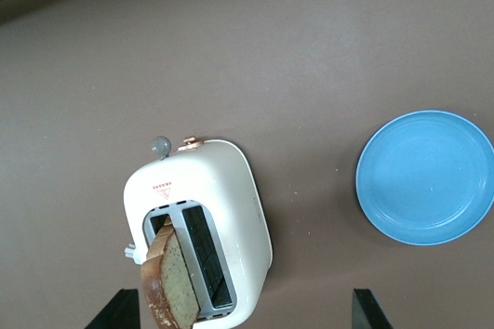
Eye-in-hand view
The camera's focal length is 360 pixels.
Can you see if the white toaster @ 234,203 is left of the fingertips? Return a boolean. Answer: True
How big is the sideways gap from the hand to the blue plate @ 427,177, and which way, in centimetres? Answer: Right by 24.3 centimetres
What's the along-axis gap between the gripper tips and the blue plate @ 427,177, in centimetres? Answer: ~37.0 centimetres
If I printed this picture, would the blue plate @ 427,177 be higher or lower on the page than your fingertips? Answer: Higher
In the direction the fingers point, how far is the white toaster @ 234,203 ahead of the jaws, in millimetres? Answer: ~272 millimetres
